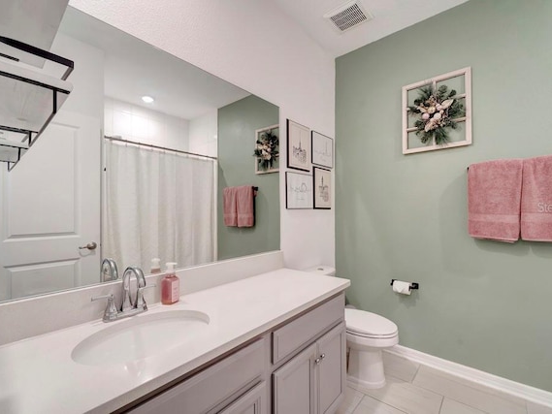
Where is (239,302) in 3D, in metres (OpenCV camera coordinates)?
(-0.16, 0.43, 1.18)

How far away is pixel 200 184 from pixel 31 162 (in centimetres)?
70

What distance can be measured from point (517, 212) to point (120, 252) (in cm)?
225

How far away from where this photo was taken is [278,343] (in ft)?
3.44

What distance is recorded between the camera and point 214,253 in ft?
4.94

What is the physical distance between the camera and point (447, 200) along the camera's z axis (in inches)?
76.8

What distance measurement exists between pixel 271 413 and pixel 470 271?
5.53ft

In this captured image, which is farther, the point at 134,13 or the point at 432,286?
the point at 432,286

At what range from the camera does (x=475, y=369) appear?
1.82 m

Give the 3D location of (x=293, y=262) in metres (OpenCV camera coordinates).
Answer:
(0.14, 0.43, 2.04)

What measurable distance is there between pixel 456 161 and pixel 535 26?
93cm

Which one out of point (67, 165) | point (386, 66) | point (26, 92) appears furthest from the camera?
point (386, 66)

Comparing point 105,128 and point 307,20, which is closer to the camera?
point 105,128

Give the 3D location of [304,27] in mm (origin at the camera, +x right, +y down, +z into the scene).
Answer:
(235, -1477, 2154)

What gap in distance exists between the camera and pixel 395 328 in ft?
5.77

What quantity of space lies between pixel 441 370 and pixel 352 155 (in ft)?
6.14

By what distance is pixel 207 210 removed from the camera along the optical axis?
1.52m

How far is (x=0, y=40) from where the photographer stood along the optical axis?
0.50 m

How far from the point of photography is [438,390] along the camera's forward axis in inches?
68.3

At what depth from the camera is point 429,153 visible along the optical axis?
2.03m

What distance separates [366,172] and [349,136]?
1.28 feet

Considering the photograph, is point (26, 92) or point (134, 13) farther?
point (134, 13)

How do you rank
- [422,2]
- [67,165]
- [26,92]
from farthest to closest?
[422,2], [67,165], [26,92]
